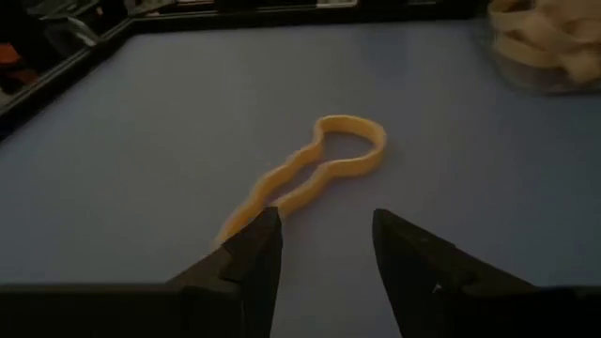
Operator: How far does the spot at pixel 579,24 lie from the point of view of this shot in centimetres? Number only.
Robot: 23.6
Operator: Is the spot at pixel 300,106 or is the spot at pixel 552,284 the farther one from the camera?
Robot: spot at pixel 300,106
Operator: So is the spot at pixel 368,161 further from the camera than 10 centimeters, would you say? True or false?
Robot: True
